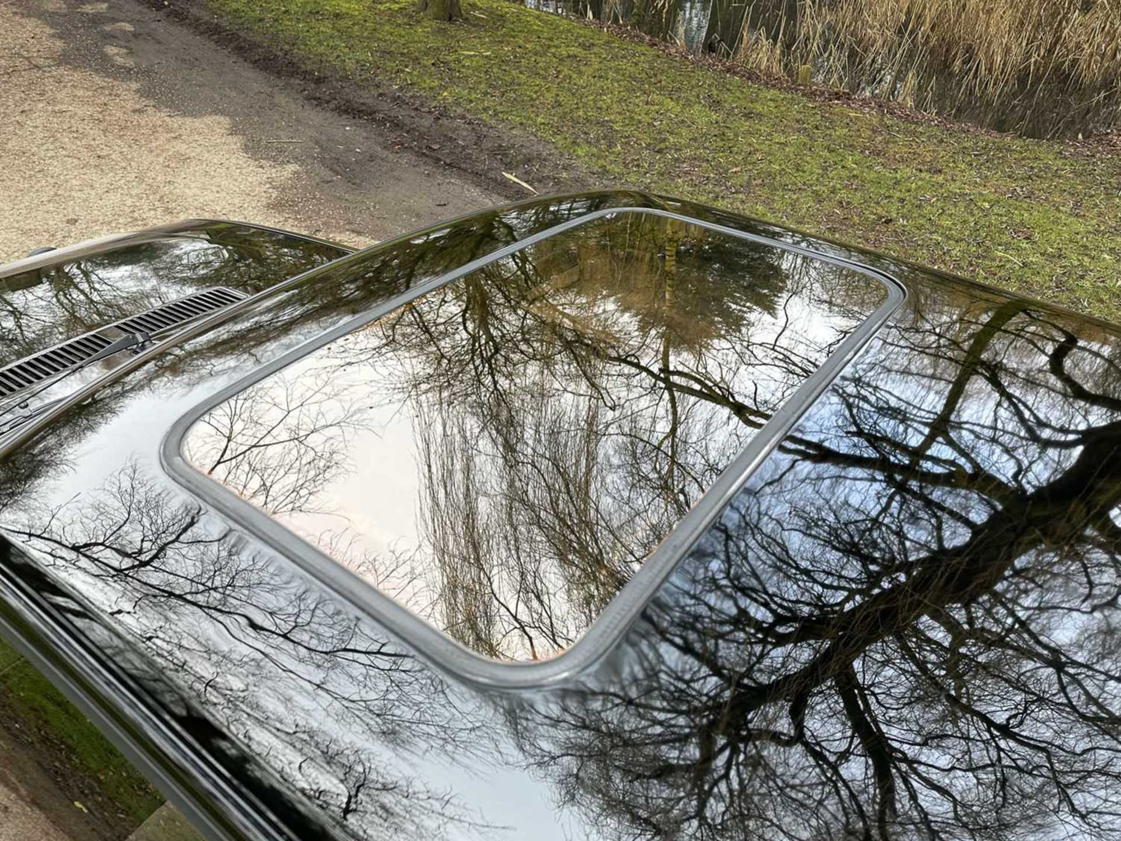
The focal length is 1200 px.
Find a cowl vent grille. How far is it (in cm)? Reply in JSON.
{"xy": [180, 310], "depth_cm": 229.7}
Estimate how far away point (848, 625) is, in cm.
130.9
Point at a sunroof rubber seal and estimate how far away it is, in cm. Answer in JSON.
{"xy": [630, 593], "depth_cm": 130.8}
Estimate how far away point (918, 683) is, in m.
1.261
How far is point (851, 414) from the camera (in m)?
1.547
